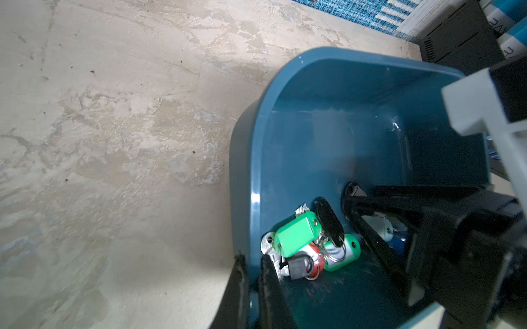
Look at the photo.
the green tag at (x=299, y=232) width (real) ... 23 mm
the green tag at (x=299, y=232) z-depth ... 158 mm
